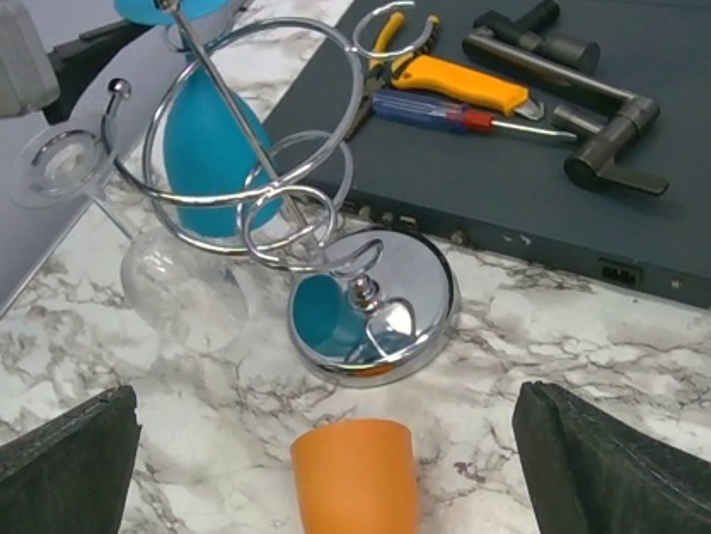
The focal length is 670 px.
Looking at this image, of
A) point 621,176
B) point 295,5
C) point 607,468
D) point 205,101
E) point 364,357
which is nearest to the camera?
point 607,468

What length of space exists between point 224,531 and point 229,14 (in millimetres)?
691

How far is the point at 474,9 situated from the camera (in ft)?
2.215

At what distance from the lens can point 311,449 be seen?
0.427 metres

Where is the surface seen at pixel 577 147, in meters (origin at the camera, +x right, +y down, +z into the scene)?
(0.177, -0.095, 0.540)

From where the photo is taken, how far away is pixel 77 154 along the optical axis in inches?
14.59

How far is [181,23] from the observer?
37.1 cm

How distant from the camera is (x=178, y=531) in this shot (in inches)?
19.86

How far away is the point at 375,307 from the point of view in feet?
1.780

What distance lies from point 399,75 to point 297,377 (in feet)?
0.967

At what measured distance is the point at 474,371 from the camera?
1.664ft

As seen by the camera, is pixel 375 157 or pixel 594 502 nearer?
pixel 594 502

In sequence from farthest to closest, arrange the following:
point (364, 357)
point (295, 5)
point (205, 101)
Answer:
point (295, 5), point (364, 357), point (205, 101)

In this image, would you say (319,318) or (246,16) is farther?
(246,16)

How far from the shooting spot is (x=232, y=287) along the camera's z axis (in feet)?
1.544

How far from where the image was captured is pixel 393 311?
0.537 metres

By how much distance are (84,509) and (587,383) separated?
16.52 inches

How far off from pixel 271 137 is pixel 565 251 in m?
0.309

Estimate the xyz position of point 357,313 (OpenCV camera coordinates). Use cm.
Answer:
(0.1, 3.8, 54.6)

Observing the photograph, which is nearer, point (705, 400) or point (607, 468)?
point (607, 468)

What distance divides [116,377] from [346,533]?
0.309 metres

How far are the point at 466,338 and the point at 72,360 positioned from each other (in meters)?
0.380

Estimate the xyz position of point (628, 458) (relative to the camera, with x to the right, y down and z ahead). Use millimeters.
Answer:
(40, 28, 96)
